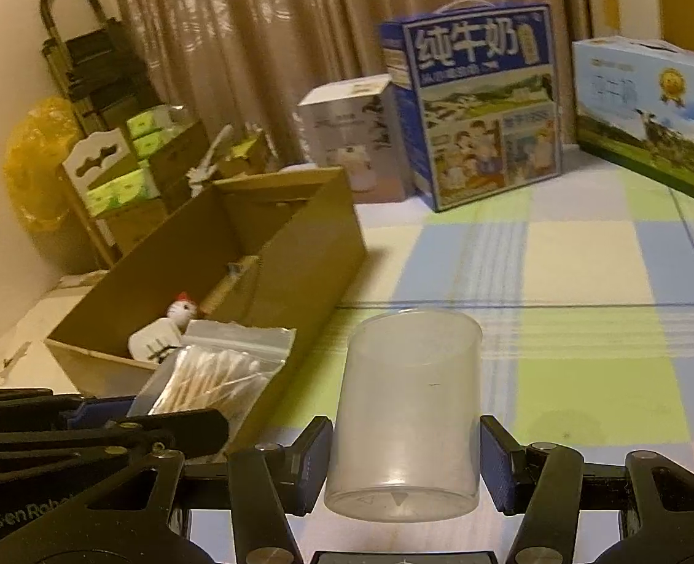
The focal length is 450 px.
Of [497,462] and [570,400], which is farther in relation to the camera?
[570,400]

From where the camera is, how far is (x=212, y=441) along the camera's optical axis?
159mm

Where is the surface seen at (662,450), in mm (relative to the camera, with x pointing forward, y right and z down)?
(272, 238, 126)

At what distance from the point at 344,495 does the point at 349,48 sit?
1.690 m

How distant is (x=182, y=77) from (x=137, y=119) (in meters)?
0.498

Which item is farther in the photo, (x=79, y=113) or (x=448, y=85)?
(x=79, y=113)

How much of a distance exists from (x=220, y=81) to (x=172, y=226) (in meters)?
1.498

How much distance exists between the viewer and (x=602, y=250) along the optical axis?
1.598 feet

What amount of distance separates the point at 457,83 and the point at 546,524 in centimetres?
59.1

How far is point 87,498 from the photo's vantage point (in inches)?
2.61

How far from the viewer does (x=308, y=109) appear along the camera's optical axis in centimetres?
66.5

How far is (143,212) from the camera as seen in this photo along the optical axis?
4.298ft

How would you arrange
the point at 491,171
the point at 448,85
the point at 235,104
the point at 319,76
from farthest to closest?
the point at 235,104 → the point at 319,76 → the point at 491,171 → the point at 448,85

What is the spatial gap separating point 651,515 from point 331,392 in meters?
0.385

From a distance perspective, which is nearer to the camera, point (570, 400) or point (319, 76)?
point (570, 400)

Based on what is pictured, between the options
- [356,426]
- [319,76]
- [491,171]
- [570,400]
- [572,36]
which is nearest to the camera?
[356,426]

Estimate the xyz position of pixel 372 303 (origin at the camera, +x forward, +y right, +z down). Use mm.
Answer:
(525, 29, 24)

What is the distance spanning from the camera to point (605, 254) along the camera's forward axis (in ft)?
1.575

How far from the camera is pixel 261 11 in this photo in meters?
1.573

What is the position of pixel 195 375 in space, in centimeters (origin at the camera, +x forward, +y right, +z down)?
(18.8, -6.6, 3.9)

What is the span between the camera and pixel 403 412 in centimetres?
12.3

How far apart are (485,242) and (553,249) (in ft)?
0.290

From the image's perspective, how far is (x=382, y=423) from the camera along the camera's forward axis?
4.81 inches
